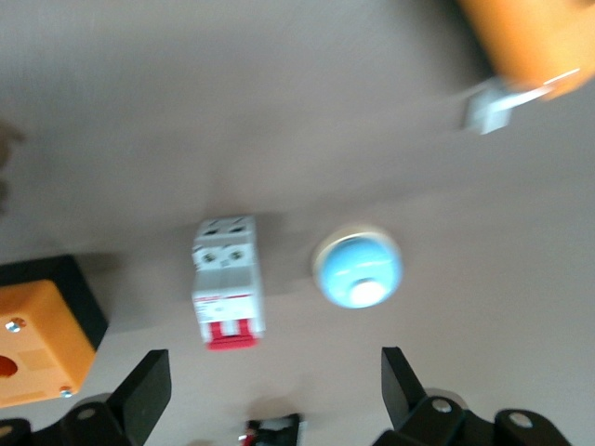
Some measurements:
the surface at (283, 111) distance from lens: 0.230 meters
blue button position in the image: (358, 268)
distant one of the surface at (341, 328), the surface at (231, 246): the surface at (341, 328)
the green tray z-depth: green tray not found
